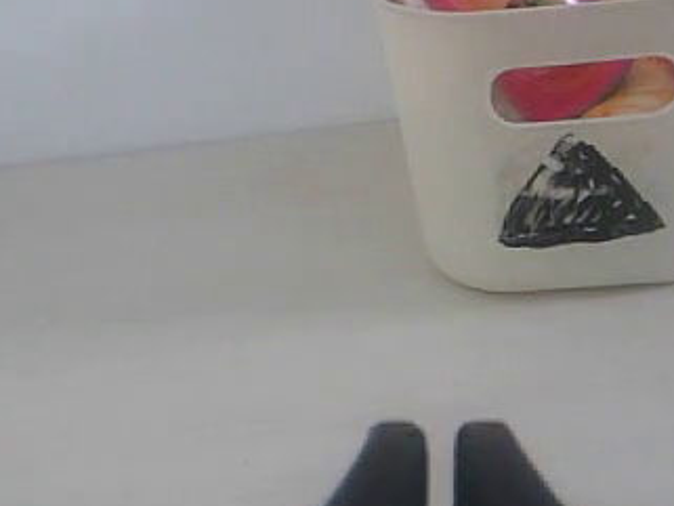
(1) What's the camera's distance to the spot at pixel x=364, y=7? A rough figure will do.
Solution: About 64 centimetres.
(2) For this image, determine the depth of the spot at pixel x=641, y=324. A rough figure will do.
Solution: The camera is 45 centimetres from the spot at pixel x=641, y=324.
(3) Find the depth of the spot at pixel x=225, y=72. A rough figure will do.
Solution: The camera is 67 centimetres from the spot at pixel x=225, y=72.
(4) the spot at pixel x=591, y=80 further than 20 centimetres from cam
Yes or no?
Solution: yes
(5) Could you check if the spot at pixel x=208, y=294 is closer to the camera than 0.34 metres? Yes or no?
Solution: no
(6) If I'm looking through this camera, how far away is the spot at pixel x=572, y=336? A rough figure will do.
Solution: 45 centimetres or so.
